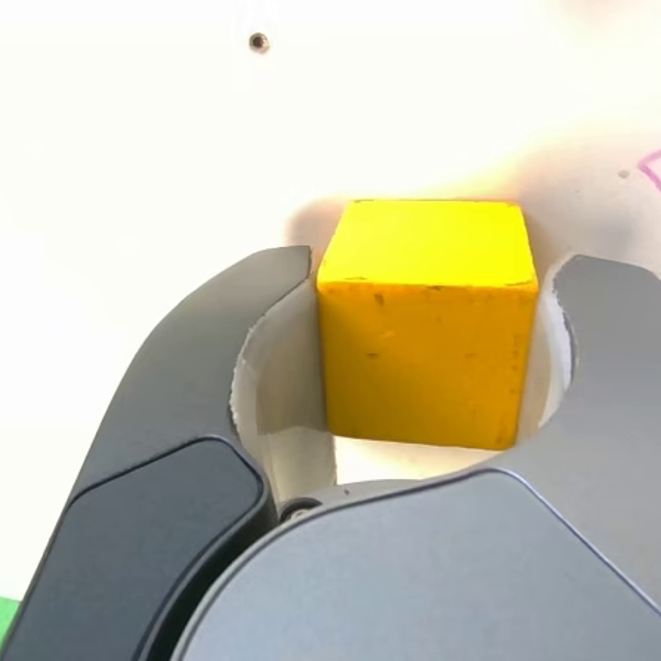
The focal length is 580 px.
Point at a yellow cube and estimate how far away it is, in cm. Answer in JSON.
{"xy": [426, 283], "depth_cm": 10.0}
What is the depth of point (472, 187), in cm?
12.9
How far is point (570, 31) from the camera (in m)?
0.109
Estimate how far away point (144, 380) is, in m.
0.085
